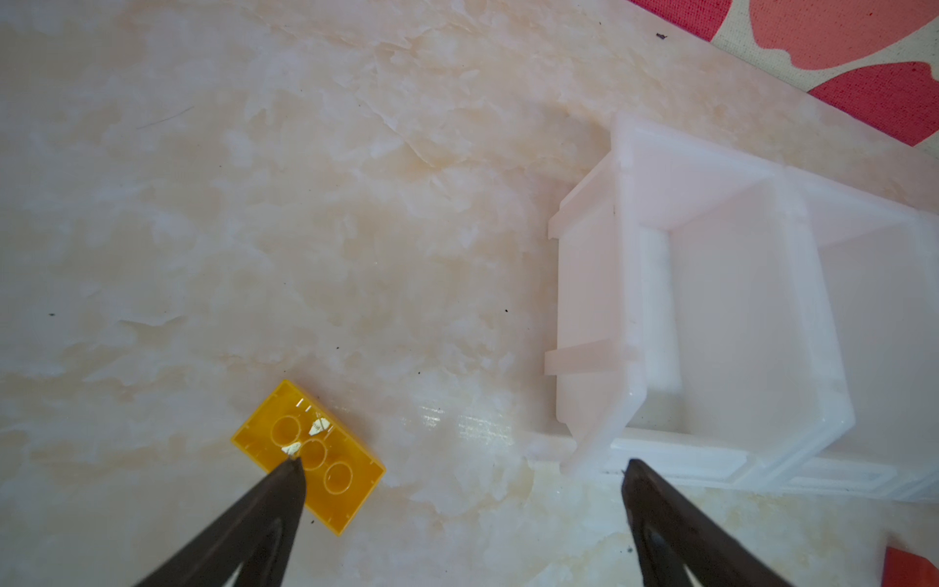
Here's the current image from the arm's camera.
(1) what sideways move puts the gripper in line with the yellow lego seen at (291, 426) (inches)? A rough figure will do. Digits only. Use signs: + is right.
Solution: -3
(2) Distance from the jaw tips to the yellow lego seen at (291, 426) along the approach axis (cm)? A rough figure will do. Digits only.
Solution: 5
